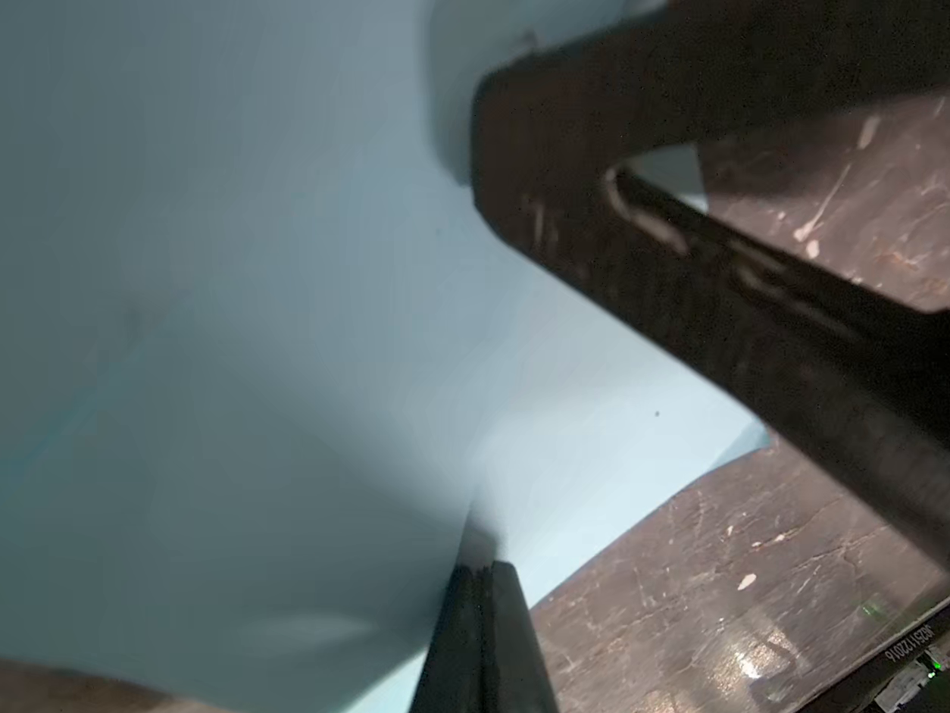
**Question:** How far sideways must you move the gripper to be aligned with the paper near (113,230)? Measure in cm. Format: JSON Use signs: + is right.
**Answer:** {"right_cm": -3.4}

